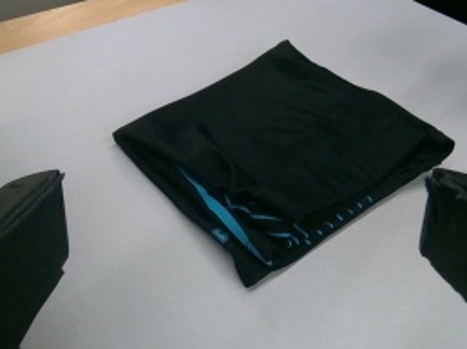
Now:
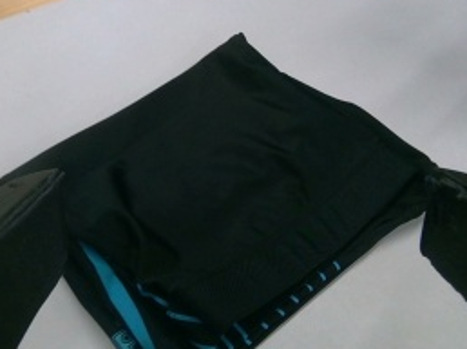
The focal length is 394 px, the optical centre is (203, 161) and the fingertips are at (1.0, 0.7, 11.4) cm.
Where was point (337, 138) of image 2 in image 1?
[366, 111]
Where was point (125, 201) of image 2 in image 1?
[215, 144]
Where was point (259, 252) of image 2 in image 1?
[315, 180]
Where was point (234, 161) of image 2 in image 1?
[290, 125]
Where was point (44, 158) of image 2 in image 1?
[145, 119]
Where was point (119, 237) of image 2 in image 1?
[214, 165]
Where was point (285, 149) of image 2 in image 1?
[327, 117]
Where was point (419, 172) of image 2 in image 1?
[428, 138]
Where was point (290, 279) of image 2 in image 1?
[340, 196]
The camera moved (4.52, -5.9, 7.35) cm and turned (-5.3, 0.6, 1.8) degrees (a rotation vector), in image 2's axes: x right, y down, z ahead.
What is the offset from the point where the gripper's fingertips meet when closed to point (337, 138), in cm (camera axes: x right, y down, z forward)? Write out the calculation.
Match in image 1: (366, 111)
Lens distortion: small
Corrected for the turn = (366, 111) rotated by (5.3, -0.6, -1.8) degrees = (362, 69)
Parallax in y = 69 - 138 = -69 px
Pixels from centre = 69 - 161 = -92 px
Depth = (focal length · move down - pixels from centre · move ahead) / parallax = (394 · (-5.9) - (-92) · 7.35) / (-69) = (-2324.6 - (-676.2)) / (-69) = -1648.4 / (-69) = 23.9 cm
Right of the camera = (x - centre x) · depth / focal length = (337 - 203) · 23.9 / 394 = 8.1 cm
Down from the camera = (y - centre y) · depth / focal length = (138 - 161) · 23.9 / 394 = -1.4 cm
From the fingertips = (right, down, depth) - fingertips = (8.1, -1.4, 23.9) - (1.0, 0.7, 11.4) = (7.1, -2.1, 12.5) cm
If I closed now, would that point be between the fingertips? no
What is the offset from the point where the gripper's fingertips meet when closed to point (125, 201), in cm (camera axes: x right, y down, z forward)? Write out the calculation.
Match in image 1: (215, 144)
Lens distortion: small
Corrected for the turn = (215, 144) rotated by (5.3, -0.6, -1.8) degrees = (210, 107)
Parallax in y = 107 - 201 = -94 px
Pixels from centre = 107 - 161 = -54 px
Depth = (focal length · move down - pixels from centre · move ahead) / parallax = (394 · (-5.9) - (-54) · 7.35) / (-94) = (-2324.6 - (-396.9)) / (-94) = -1927.7 / (-94) = 20.5 cm
Right of the camera = (x - centre x) · depth / focal length = (125 - 203) · 20.5 / 394 = -4.1 cm
Down from the camera = (y - centre y) · depth / focal length = (201 - 161) · 20.5 / 394 = 2.1 cm
From the fingertips = (right, down, depth) - fingertips = (-4.1, 2.1, 20.5) - (1.0, 0.7, 11.4) = (-5.1, 1.4, 9.1) cm
If I closed now, would that point be between the fingertips? no
